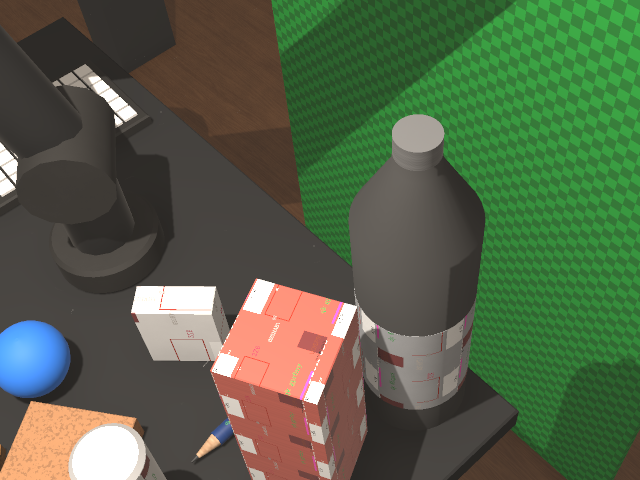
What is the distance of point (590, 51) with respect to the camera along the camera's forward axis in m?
0.876

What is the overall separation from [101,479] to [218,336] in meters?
0.189

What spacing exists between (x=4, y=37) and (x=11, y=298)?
0.289 m

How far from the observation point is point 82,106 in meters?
0.730

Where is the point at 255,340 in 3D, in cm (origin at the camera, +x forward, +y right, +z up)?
(55.4, -4.1, -6.4)

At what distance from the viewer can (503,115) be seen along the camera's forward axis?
105.1 cm

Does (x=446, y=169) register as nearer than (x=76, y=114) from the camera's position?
Yes

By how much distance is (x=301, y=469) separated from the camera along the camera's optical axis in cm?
62.9

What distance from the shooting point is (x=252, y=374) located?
54.0cm

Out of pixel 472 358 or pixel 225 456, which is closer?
pixel 225 456

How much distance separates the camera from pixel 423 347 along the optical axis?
606mm

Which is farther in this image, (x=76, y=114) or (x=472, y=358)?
(x=472, y=358)

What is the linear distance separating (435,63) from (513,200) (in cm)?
20.9

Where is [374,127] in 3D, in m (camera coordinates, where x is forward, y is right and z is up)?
(1.319, 0.083, 0.172)

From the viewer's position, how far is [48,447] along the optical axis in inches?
27.73

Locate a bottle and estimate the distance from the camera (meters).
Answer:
(416, 278), 0.537 meters

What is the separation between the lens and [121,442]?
588 mm

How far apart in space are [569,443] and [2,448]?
99.8cm

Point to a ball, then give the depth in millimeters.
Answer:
(32, 359), 719 millimeters
